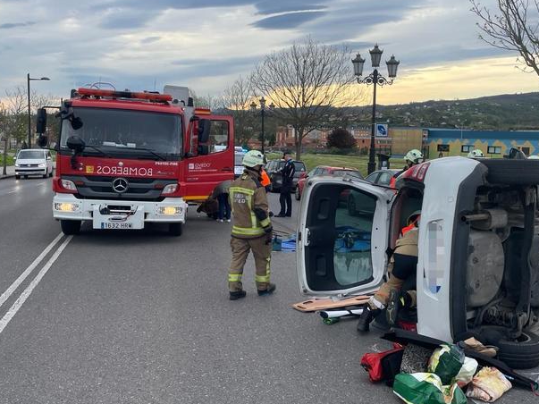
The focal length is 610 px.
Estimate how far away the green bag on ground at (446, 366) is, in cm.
423.8
